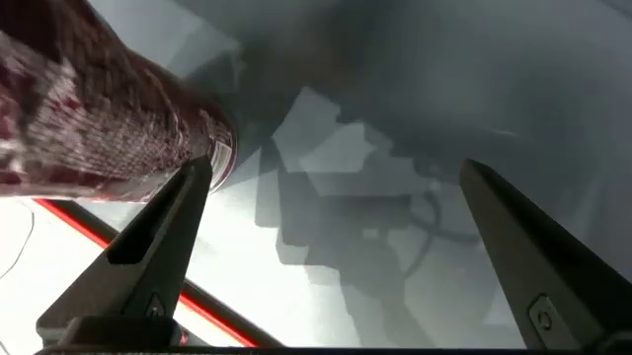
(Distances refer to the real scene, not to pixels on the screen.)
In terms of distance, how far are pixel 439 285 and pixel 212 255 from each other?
0.152m

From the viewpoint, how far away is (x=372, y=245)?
8.51 inches

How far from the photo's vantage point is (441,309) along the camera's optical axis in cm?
21.4

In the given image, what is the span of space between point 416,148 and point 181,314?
191 mm

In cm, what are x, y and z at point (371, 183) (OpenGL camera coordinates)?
(4.1, -0.5, -22.1)

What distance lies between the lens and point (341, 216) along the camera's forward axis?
8.55 inches

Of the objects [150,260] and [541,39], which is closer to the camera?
[150,260]

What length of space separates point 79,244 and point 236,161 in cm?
11.4

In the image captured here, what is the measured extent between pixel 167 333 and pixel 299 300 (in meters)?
0.156

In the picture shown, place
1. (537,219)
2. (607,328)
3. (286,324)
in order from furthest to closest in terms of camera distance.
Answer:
(286,324)
(537,219)
(607,328)

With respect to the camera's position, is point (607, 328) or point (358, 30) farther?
point (358, 30)

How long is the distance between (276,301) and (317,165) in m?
0.093

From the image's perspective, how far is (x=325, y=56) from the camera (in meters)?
0.230

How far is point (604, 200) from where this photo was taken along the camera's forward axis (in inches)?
9.04

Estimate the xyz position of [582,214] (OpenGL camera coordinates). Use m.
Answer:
(0.194, -0.028, -0.227)

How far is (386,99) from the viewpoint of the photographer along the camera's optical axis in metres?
0.228

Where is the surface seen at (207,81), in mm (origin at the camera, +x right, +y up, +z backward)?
(-71, 65, -222)

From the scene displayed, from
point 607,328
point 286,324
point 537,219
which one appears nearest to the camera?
point 607,328

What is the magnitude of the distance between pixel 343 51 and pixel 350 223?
12.2cm

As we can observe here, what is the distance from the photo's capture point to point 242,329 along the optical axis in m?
0.206

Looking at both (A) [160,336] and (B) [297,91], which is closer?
(A) [160,336]

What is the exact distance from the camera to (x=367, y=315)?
21.1 cm

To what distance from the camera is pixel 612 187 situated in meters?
0.231
